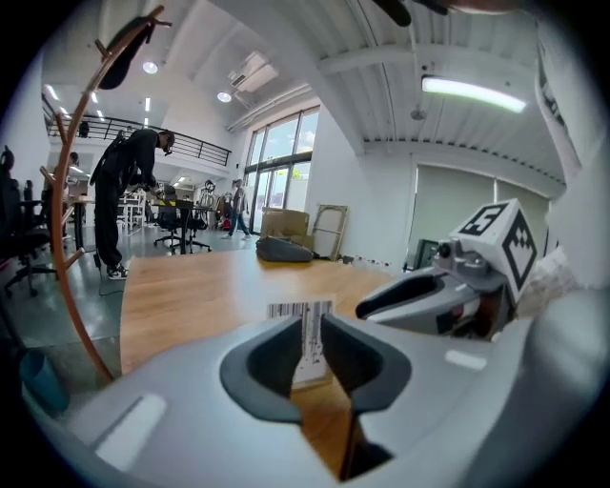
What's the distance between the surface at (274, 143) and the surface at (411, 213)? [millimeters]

approx. 4689 millimeters

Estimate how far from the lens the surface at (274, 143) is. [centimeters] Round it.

approx. 431 centimeters

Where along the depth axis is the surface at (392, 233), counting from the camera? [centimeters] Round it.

approx. 252 centimeters

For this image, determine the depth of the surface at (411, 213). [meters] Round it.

approx. 2.32 meters

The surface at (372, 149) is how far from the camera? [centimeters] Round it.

approx. 255 centimeters

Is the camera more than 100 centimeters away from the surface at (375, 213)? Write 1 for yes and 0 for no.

1

